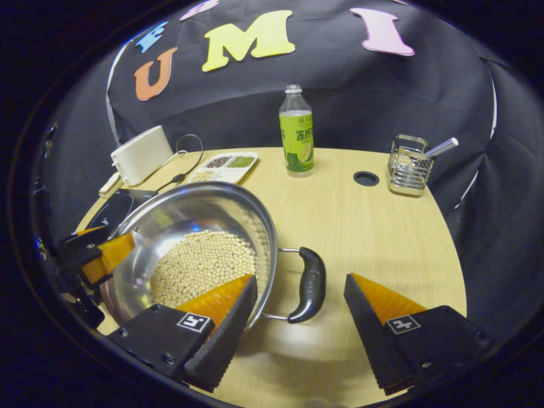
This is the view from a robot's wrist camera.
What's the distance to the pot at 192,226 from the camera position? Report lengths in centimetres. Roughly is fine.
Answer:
Around 29 cm.
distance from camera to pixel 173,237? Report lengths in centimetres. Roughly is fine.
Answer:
Its depth is about 28 cm.
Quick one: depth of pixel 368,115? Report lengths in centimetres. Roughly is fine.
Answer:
Pixel 368,115 sits about 45 cm away.
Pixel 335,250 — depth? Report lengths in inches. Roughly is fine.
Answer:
Pixel 335,250 sits about 9 in away.
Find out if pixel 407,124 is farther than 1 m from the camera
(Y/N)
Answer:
N.
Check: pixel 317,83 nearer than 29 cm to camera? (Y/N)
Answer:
N.
